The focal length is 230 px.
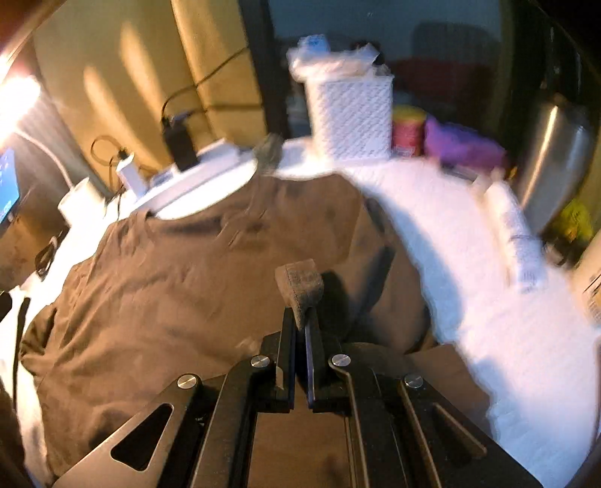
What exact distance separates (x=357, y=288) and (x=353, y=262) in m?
0.02

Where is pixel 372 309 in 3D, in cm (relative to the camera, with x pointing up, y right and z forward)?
(-3.6, 4.9, 14.8)

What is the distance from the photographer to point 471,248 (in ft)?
0.57

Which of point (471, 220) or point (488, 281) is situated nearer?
point (488, 281)

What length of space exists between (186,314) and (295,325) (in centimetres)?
11.4

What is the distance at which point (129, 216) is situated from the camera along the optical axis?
248 mm

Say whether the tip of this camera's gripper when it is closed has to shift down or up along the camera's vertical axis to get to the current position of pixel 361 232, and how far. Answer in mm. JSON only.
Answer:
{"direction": "up", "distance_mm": 56}

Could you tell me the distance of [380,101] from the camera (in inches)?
8.15

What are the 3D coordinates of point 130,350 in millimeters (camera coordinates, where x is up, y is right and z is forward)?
(-83, -150, 153)

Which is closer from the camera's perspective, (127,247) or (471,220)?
(471,220)

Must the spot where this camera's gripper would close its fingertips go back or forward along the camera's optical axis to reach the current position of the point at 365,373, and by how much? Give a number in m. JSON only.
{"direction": "back", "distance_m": 0.060}

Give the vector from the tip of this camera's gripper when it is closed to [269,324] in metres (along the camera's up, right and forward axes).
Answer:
(-0.013, -0.022, 0.032)

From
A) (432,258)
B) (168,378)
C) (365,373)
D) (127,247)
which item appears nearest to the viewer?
(365,373)

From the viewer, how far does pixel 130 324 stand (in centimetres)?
17.0

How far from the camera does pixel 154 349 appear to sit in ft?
0.50

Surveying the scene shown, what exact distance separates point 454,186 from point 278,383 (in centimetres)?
28.2

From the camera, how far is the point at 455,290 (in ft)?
0.51

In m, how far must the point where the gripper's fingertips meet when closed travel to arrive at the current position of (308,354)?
0.04

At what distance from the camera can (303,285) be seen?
0.413ft

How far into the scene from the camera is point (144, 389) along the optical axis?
132 millimetres

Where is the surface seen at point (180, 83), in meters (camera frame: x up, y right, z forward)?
(0.247, -0.169, 0.228)

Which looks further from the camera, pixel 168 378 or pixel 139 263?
pixel 139 263

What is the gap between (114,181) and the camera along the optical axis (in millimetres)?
321

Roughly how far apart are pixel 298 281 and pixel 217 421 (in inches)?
3.49

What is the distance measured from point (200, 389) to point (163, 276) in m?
0.17

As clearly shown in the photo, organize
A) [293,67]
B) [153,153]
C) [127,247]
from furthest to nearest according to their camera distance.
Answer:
[153,153], [127,247], [293,67]

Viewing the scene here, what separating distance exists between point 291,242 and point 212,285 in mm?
78
